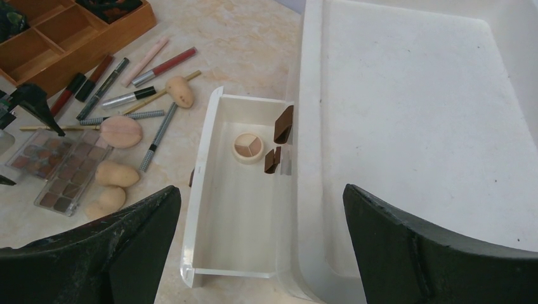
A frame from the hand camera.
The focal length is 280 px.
Q1. Cutting a taut straight cable from the camera to each object, which object, the brown clip at pixel (285, 121) or the small round compact at pixel (247, 147), gets the shorter cable? Answer in JSON.
A1. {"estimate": "the brown clip"}

Q2. If the eyeshadow palette at pixel (58, 197) were pushed to the left in the image, would it end up nearer the photo's centre? Answer in JSON.
A2. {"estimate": "no"}

Q3. Suppose the eyeshadow palette at pixel (58, 197) is dragged straight away from the brown clip at pixel (285, 121). Which way does it move in the camera's view, right or left? Answer in JSON.
A3. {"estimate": "left"}

Q4. If the camera faces along -z, as in OpenGL, which would have the larger z coordinate, the brown clip at pixel (285, 121) or the eyeshadow palette at pixel (58, 197)? Answer in JSON.
A4. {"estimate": "the brown clip"}

